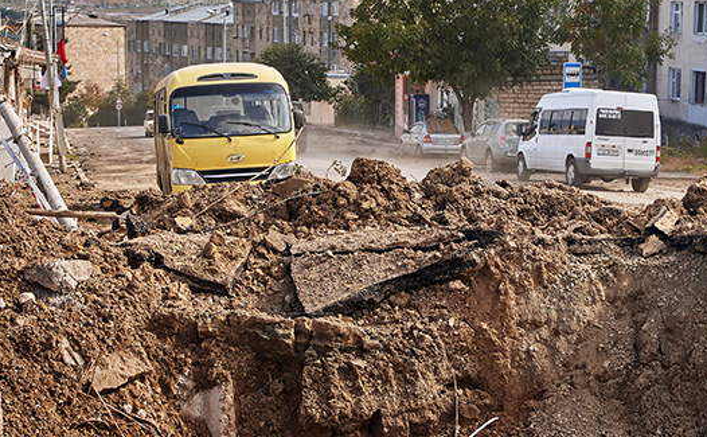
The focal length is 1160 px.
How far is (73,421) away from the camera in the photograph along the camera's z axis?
33.1ft

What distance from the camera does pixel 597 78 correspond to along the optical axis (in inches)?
1721

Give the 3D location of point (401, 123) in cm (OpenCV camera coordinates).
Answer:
(200, -394, 4813)

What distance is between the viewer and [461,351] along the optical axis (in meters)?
10.9

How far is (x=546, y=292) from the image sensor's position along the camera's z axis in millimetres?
11133

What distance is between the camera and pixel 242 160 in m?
18.5

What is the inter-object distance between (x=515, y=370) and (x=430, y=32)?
24.7m

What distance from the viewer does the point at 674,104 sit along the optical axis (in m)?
43.3

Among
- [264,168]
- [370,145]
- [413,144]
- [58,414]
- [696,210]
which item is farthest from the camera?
[370,145]

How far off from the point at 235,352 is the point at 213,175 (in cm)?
797

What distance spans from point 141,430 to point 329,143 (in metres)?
35.0

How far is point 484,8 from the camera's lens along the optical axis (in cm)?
3444

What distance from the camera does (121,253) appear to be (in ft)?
37.9

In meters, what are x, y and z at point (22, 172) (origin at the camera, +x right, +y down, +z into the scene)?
(-4.89, -0.66, 17.65)

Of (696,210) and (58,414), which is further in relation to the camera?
(696,210)

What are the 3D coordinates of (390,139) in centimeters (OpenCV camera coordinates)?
(151, -317, 4665)

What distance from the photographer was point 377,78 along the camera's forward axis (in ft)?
120

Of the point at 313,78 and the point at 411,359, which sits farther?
the point at 313,78

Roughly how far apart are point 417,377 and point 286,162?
8746 mm

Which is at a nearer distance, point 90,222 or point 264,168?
point 90,222

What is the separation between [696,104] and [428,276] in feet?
108

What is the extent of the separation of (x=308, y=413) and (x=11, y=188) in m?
6.57

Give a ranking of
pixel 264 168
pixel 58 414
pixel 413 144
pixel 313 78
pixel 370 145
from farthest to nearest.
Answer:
pixel 313 78 > pixel 370 145 > pixel 413 144 > pixel 264 168 > pixel 58 414
